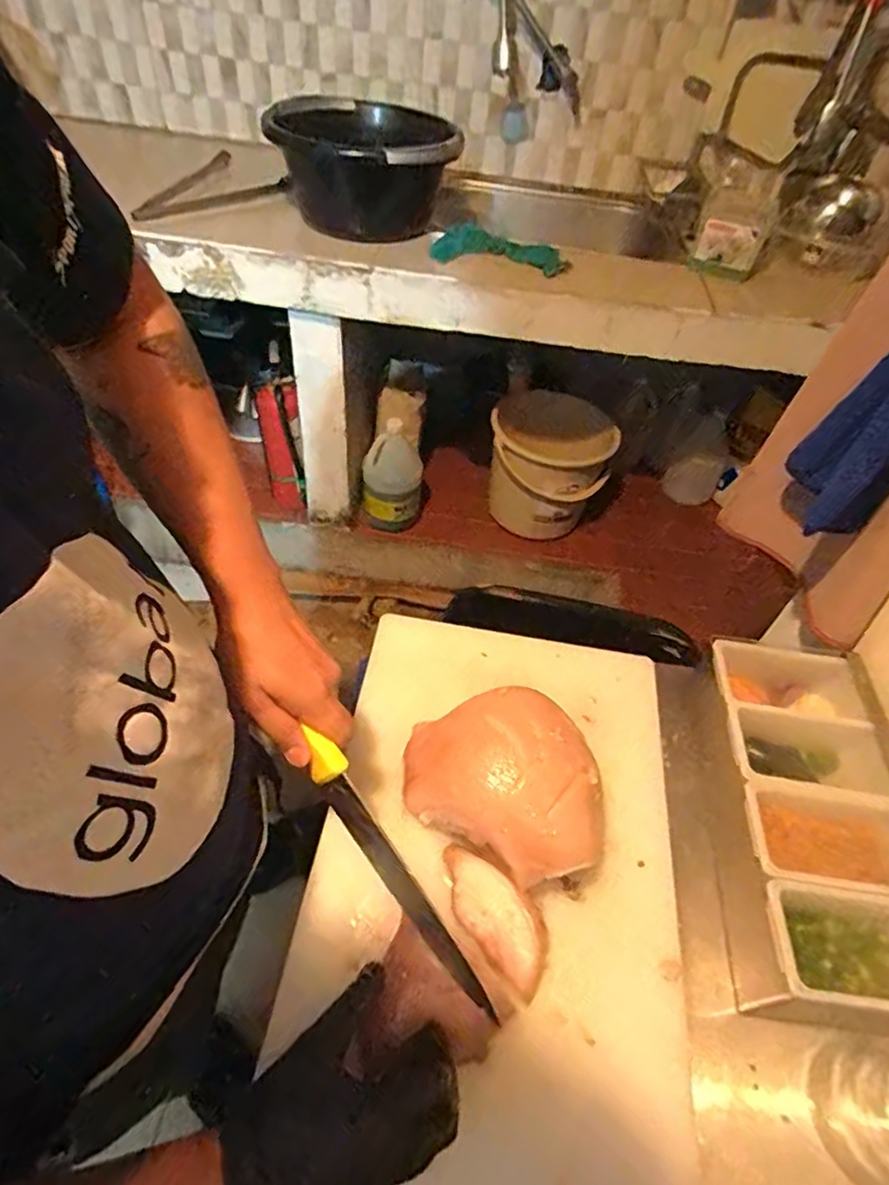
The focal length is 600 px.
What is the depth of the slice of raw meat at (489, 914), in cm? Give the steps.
Edge pixels: (444, 848), (541, 979)
True span ≈ 12.7 cm
Span in the image = √((541 − 444)² + (979 − 848)²) = 163 px
Depth = focal length × true span / span in the image = 600 × 12.7 / 163 = 46.7 cm
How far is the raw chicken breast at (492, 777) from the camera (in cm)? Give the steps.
Edge pixels: (521, 686), (522, 891)
True span ≈ 17.4 cm
Span in the image = √((522 − 521)² + (891 − 686)²) = 205 px
Depth = focal length × true span / span in the image = 600 × 17.4 / 205 = 50.9 cm
